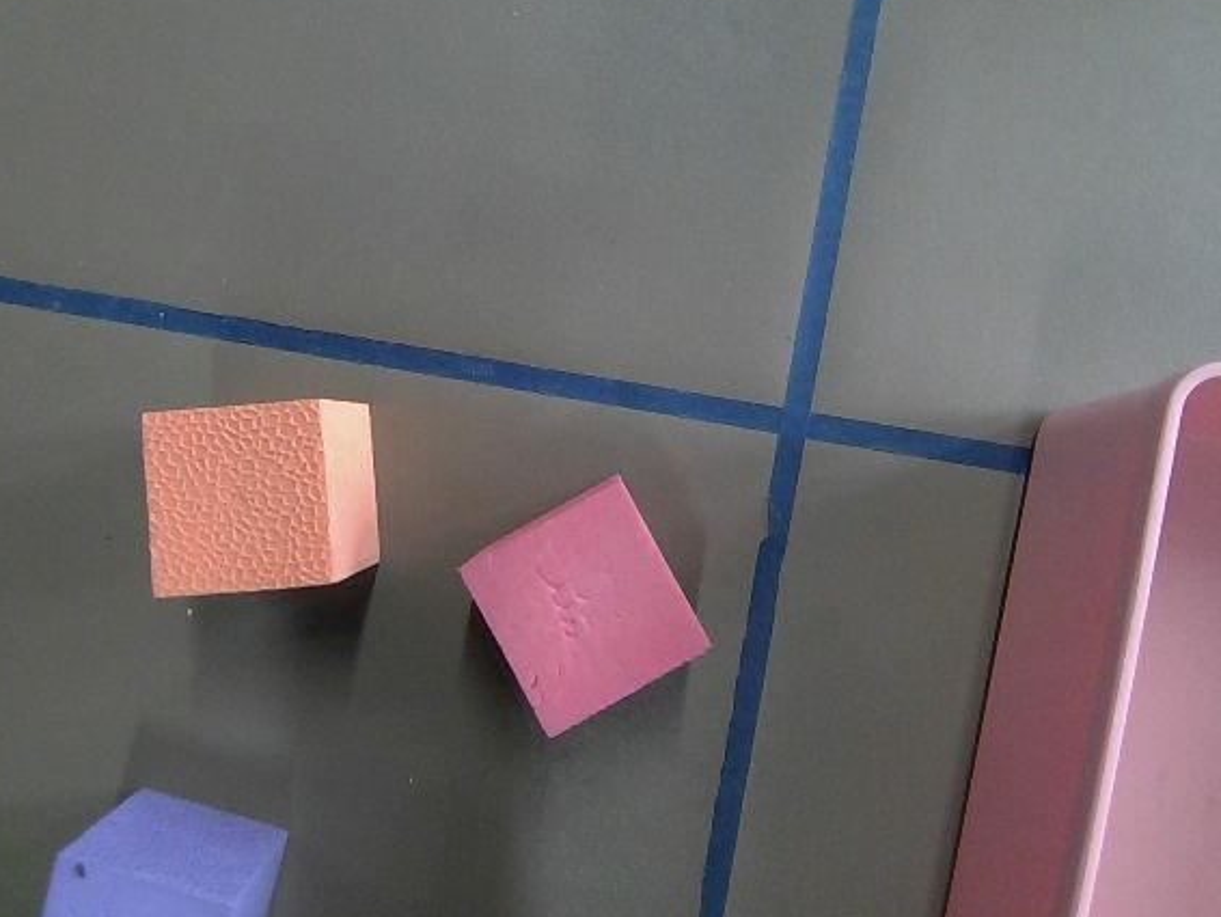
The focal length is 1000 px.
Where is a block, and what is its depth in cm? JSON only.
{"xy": [592, 620], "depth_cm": 31.8}
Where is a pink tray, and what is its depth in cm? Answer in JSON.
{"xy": [1090, 685], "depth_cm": 28.8}
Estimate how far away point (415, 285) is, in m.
0.380
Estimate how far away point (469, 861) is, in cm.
37.7
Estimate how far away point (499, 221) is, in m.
0.379
